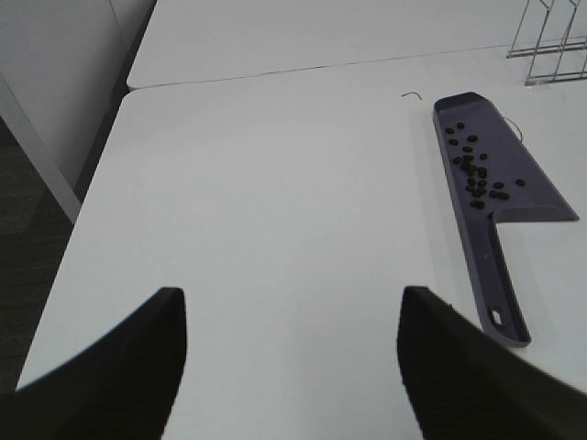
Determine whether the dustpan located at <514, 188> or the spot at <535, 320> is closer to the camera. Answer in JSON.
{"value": "spot at <535, 320>"}
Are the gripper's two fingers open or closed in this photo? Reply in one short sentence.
The gripper is open.
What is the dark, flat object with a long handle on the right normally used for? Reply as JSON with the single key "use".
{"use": "collecting swept-up dirt and debris"}
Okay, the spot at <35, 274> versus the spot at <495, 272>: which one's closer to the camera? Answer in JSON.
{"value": "spot at <495, 272>"}
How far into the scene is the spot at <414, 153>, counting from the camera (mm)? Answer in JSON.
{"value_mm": 520}
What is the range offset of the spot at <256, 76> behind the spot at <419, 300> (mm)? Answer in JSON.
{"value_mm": 556}
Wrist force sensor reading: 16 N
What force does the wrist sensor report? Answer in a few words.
16 N
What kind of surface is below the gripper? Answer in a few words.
A plain white tabletop
